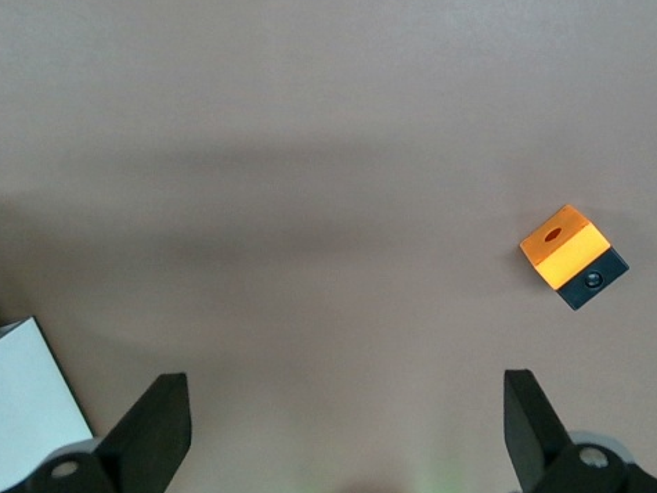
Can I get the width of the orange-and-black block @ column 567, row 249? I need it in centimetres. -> Approximately 9.1 cm
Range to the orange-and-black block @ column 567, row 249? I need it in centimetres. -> Approximately 53.4 cm
